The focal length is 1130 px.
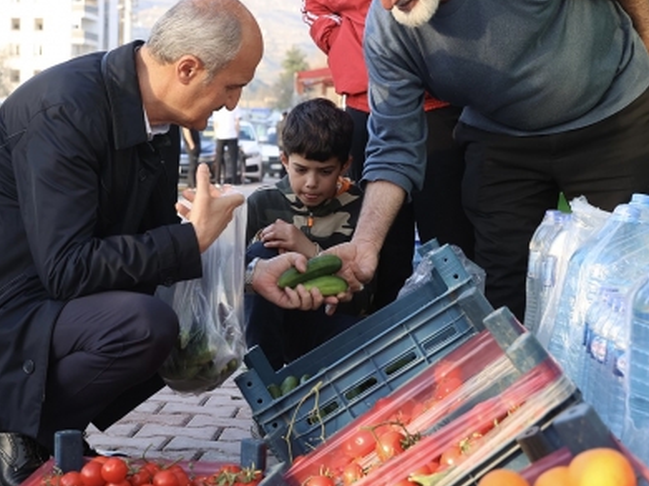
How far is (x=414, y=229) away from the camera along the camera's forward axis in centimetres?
524

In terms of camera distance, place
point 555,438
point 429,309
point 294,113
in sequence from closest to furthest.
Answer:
point 555,438 → point 429,309 → point 294,113

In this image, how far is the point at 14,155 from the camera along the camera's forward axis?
362 cm

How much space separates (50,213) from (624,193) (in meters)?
1.99

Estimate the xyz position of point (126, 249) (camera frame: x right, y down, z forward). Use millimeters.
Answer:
(-608, 20, 3540)

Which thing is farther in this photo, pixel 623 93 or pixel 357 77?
pixel 357 77

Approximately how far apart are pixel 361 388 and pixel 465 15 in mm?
1356

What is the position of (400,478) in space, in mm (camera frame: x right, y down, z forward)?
(165, 509, 2453)

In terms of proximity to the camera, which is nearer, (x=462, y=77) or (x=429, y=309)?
(x=429, y=309)

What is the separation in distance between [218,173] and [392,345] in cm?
2223

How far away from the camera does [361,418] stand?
3.03 meters

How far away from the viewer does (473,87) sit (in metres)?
4.02

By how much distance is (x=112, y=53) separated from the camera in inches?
148

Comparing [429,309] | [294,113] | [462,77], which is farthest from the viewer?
[294,113]

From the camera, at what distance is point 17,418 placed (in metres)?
3.63

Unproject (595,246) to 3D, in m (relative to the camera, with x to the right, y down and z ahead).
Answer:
(0.76, 0.01, 3.15)

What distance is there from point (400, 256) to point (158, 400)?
153cm

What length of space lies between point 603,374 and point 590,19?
1.56m

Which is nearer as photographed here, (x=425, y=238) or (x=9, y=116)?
(x=9, y=116)

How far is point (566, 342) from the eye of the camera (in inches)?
131

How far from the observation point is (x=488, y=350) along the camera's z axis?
9.31ft

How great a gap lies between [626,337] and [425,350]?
786mm

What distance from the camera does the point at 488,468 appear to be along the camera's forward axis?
2.28 meters
